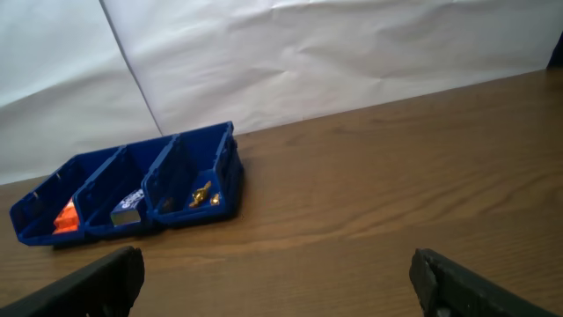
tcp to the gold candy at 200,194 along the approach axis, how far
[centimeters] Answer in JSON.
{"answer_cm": 27.5}

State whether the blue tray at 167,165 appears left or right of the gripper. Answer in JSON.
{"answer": "left"}

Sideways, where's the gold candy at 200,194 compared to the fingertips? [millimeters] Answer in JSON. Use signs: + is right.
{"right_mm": -123}

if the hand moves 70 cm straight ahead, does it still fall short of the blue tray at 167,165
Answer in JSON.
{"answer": false}

